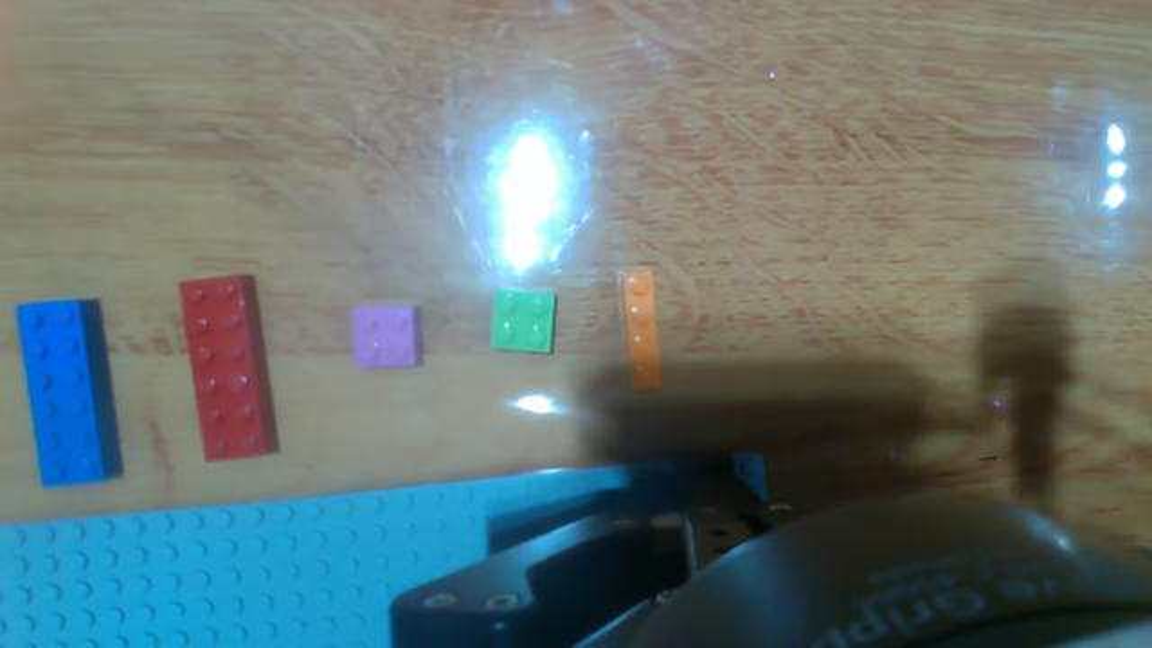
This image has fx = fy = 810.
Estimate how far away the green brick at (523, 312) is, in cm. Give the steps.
Actual span ≈ 1.6 cm
Endpoints: (521, 351), (525, 290)
Apparent span = √((525 - 521)² + (351 - 290)²) = 61 px
Depth = focal length · actual span / apparent span = 810 · 1.6 / 61 = 21.2 cm
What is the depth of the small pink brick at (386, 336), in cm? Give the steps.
Actual span ≈ 1.7 cm
Endpoints: (353, 338), (416, 335)
Apparent span = √((416 - 353)² + (338 - 335)²) = 63 px
Depth = focal length · actual span / apparent span = 810 · 1.7 / 63 = 21.9 cm
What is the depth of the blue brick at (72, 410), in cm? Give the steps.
Actual span ≈ 4.7 cm
Endpoints: (57, 301), (82, 481)
Apparent span = √((82 - 57)² + (481 - 301)²) = 182 px
Depth = focal length · actual span / apparent span = 810 · 4.7 / 182 = 20.9 cm
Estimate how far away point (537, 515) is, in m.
0.226
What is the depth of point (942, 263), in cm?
22.8
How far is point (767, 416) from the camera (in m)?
0.229
